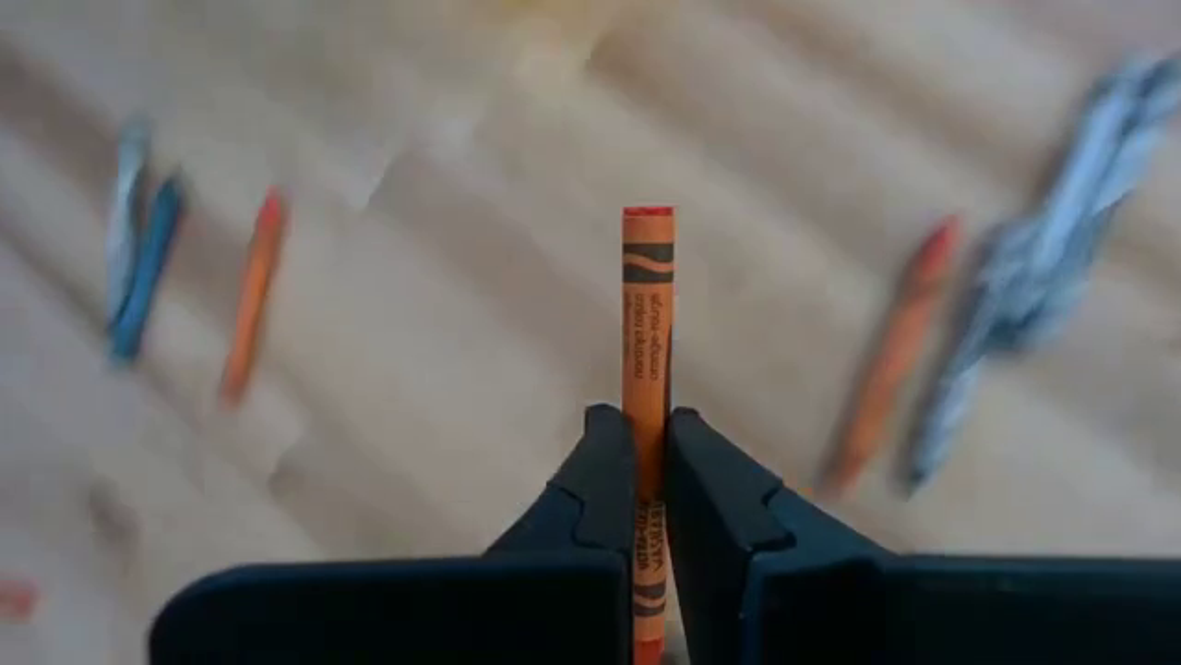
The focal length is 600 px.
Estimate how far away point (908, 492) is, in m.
0.20
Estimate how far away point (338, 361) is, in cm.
24.8
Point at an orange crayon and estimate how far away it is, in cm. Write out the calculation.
Location: (268, 224)
Endpoints: (230, 402), (278, 190)
Size in pixels = √((278 - 230)² + (402 - 190)²) = 217 px
True size ≈ 9.5 cm
Distance = focal length · true size / size in pixels = 600 · 9.5 / 217 = 26.3 cm
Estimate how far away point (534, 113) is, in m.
0.22
